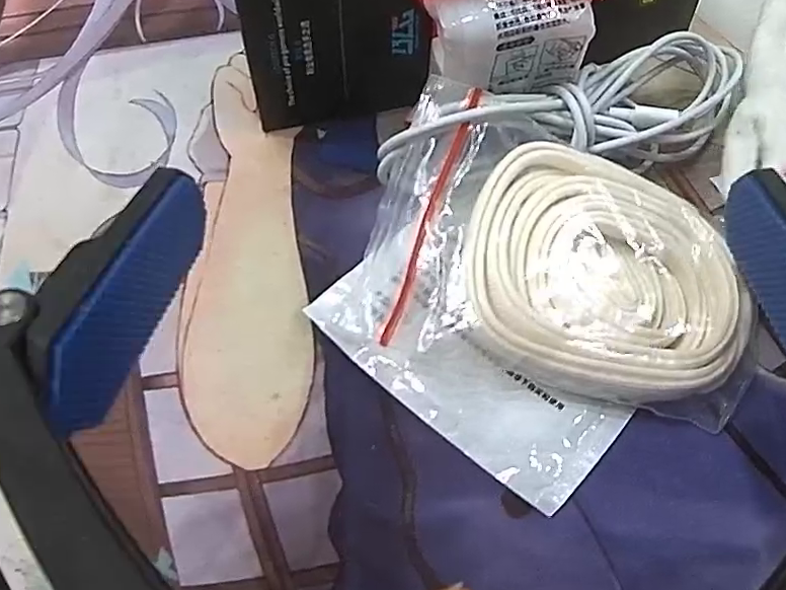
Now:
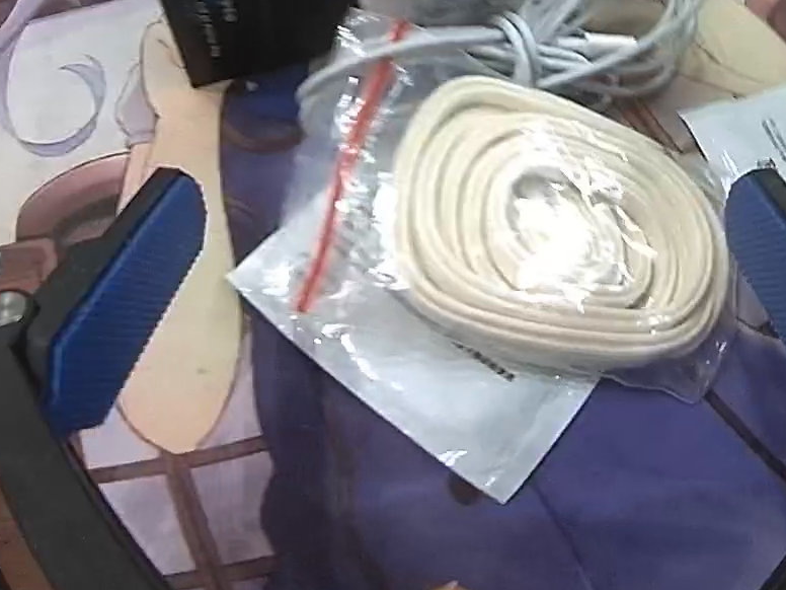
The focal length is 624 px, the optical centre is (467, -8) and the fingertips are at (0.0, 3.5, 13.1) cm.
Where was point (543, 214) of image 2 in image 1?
[595, 265]
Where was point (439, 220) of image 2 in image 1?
[507, 267]
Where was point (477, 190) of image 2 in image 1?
[541, 242]
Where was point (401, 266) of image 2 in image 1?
[477, 306]
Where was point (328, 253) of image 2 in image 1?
[407, 296]
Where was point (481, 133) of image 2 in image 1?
[545, 192]
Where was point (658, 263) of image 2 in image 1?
[692, 310]
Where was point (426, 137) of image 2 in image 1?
[499, 194]
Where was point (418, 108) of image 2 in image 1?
[493, 169]
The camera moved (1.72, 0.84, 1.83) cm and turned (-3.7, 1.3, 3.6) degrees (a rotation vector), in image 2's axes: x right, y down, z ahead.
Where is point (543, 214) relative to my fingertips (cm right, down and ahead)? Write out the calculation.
Same point in image 1: (595, 265)
Lens distortion: too large to triangulate
Depth by eye ≈ 13.5 cm
Right of the camera ≈ 1.7 cm
Down from the camera ≈ 5.1 cm
Offset = (right, down, depth) - fingertips = (1.7, 5.1, 13.5) - (0.0, 3.5, 13.1) = (1.7, 1.6, 0.4) cm
Would the fingertips close on that exact spot? maybe
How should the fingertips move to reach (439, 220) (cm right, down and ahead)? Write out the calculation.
Same point in image 1: (507, 267)
Lens distortion: too large to triangulate
Depth by eye ≈ 12.8 cm
Right of the camera ≈ -0.6 cm
Down from the camera ≈ 4.9 cm
Offset = (right, down, depth) - fingertips = (-0.6, 4.9, 12.8) - (0.0, 3.5, 13.1) = (-0.6, 1.4, -0.3) cm
Would the fingertips close on that exact spot? maybe
